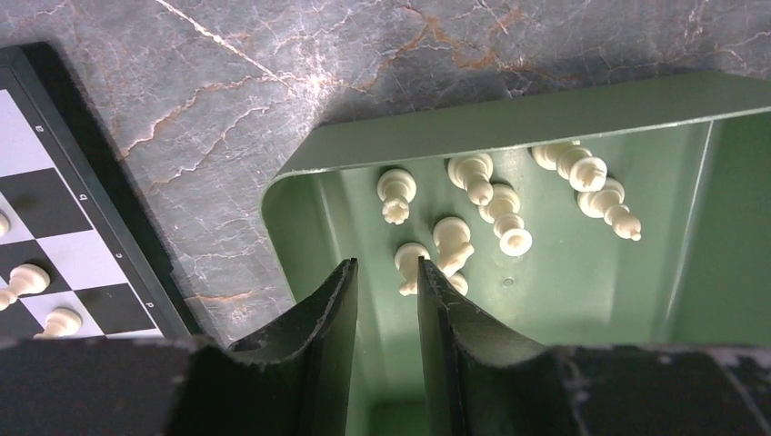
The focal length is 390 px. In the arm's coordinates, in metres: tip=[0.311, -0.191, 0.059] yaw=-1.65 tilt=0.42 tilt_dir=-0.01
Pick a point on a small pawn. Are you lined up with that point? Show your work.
Small pawn: pixel (397, 188)
Spot straight below the gripper: (390, 213)
Error right in the image ≈ 0.004 m
Error up in the image ≈ 0.018 m
Image right, in the arm's axes = (cos(yaw), sin(yaw)) = (cos(-1.65), sin(-1.65)) = (-0.079, -0.997)
Image up, in the arm's axes = (-sin(yaw), cos(yaw)) = (0.997, -0.079)
Move = error right × image right + error up × image up = 0.004 × (-0.079, -0.997) + 0.018 × (0.997, -0.079) = (0.018, -0.005) m
Target = tip + move = (0.311, -0.191) + (0.018, -0.005) = (0.329, -0.196) m
Length of the move = √(0.018² + (-0.005)²) = 0.019 m
Lined up (within 0.02 m)? 0.019 < 0.02, so yes
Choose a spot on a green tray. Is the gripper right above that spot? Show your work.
Green tray: pixel (598, 288)
Spot straight below the gripper: (390, 213)
Error right in the image ≈ 0.112 m
Error up in the image ≈ -0.044 m
Image right, in the arm's axes = (cos(yaw), sin(yaw)) = (cos(-1.65), sin(-1.65)) = (-0.079, -0.997)
Image up, in the arm's axes = (-sin(yaw), cos(yaw)) = (0.997, -0.079)
Move = error right × image right + error up × image up = 0.112 × (-0.079, -0.997) + (-0.044) × (0.997, -0.079) = (-0.053, -0.108) m
Target = tip + move = (0.311, -0.191) + (-0.053, -0.108) = (0.258, -0.299) m
Length of the move = √((-0.053)² + (-0.108)²) = 0.120 m
Lined up (within 0.02 m)? 0.120 ≥ 0.02, so no
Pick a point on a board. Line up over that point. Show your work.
Board: pixel (68, 236)
Spot straight below the gripper: (390, 213)
Error right in the image ≈ -0.153 m
Error up in the image ≈ -0.006 m
Image right, in the arm's axes = (cos(yaw), sin(yaw)) = (cos(-1.65), sin(-1.65)) = (-0.079, -0.997)
Image up, in the arm's axes = (-sin(yaw), cos(yaw)) = (0.997, -0.079)
Move = error right × image right + error up × image up = -0.153 × (-0.079, -0.997) + (-0.006) × (0.997, -0.079) = (0.006, 0.153) m
Target = tip + move = (0.311, -0.191) + (0.006, 0.153) = (0.317, -0.038) m
Length of the move = √(0.006² + 0.153²) = 0.153 m
Lined up before the move (within 0.02 m)? 0.153 ≥ 0.02, so no
